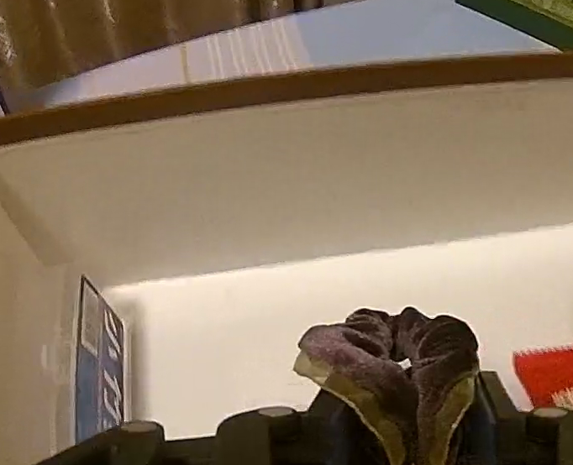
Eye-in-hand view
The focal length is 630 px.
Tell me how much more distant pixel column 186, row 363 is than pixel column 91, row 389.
45mm
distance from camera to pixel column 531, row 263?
284mm
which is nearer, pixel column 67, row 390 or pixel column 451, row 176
pixel column 67, row 390
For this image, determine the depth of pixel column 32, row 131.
206mm
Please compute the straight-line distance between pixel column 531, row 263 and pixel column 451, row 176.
72mm
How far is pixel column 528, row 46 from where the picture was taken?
373mm
